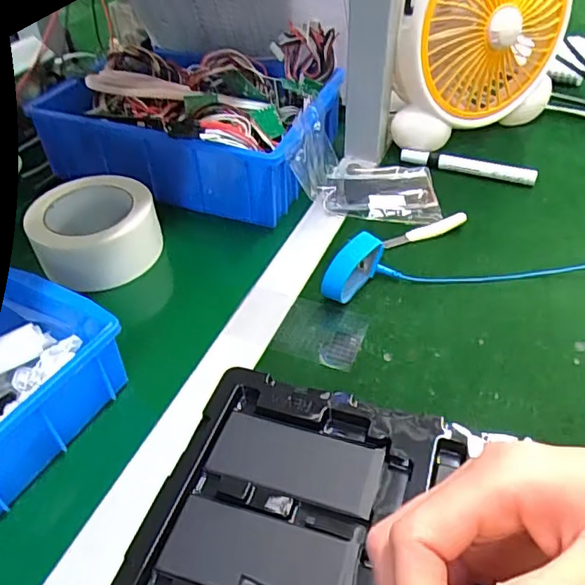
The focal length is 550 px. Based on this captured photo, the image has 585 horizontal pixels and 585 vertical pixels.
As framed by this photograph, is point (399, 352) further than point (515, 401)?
Yes

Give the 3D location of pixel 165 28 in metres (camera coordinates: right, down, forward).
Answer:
(-0.156, -0.326, 0.674)

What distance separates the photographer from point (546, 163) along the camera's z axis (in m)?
0.602

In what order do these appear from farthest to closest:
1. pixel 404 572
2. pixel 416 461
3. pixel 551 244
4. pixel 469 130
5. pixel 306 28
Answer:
1. pixel 469 130
2. pixel 306 28
3. pixel 551 244
4. pixel 416 461
5. pixel 404 572

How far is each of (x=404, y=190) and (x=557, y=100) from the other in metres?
0.279

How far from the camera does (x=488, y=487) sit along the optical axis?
0.179 meters

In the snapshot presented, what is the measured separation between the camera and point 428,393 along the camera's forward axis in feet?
1.279

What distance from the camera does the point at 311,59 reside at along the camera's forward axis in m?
0.587

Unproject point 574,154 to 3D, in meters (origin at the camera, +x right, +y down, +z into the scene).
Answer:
(0.320, -0.157, 0.620)

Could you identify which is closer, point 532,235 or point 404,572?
point 404,572

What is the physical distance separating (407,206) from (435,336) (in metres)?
0.158

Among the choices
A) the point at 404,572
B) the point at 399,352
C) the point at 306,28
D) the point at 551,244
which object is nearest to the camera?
the point at 404,572

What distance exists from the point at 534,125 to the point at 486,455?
1.915ft

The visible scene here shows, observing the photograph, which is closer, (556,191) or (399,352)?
(399,352)

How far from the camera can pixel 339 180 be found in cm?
56.2

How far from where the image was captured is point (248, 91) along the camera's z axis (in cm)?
57.1

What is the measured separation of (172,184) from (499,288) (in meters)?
0.325

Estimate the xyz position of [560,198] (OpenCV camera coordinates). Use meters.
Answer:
(0.273, -0.096, 0.557)

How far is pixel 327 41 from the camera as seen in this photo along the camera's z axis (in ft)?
1.890

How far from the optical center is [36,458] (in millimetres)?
349

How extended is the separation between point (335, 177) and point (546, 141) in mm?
264

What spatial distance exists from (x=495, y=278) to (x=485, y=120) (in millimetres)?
247

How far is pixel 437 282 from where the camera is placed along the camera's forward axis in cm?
47.2
